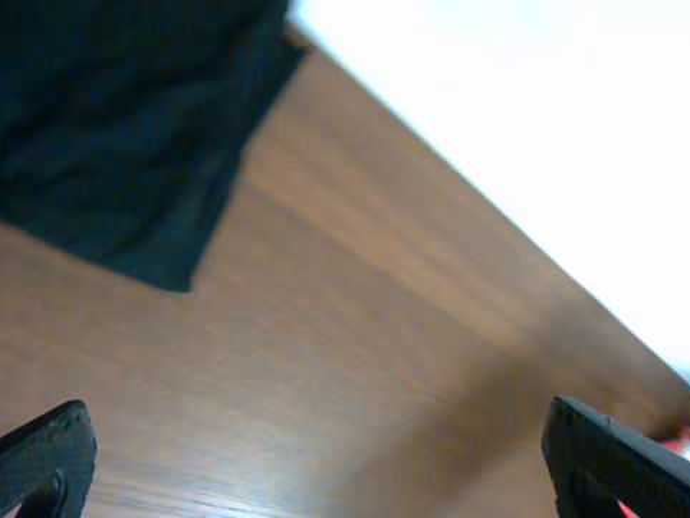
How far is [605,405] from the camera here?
0.73 m

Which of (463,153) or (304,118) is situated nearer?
(304,118)

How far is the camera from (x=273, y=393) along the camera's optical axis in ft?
1.34

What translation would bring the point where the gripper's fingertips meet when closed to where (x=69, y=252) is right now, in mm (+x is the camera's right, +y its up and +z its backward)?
(-187, 38, -222)

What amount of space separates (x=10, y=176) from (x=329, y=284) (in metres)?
0.26

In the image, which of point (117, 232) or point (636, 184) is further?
point (636, 184)

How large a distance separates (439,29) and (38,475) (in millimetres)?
383

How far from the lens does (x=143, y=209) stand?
0.33 meters

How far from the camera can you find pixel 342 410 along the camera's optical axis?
1.476 ft

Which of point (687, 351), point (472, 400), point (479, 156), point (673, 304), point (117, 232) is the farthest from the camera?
point (687, 351)

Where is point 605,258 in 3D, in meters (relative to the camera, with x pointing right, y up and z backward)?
(0.326, 0.001, -0.597)

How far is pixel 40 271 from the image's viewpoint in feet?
1.01

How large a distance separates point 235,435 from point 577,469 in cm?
34.7

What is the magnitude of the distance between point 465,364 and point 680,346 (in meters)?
0.46

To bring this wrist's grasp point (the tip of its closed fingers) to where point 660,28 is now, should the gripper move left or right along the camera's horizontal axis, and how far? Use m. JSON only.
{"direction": "right", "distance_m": 0.204}

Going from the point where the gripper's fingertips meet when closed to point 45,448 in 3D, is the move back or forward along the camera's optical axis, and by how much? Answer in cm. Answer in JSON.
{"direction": "back", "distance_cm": 1.8}

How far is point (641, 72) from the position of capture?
1.104 ft

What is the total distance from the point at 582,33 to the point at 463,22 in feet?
0.27

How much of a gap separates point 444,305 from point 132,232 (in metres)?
0.34

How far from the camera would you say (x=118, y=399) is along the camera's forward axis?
0.34 metres

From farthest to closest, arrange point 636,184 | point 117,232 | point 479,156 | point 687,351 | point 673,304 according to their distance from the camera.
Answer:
point 687,351 → point 673,304 → point 479,156 → point 636,184 → point 117,232

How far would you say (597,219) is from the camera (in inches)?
20.72

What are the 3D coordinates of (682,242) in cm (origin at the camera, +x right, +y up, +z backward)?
(35.6, 1.7, -50.7)

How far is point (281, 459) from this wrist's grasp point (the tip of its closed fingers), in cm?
35.2

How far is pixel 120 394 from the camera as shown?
335 millimetres

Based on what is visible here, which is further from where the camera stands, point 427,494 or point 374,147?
point 427,494

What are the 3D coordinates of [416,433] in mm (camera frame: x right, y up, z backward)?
(76, -188, -505)
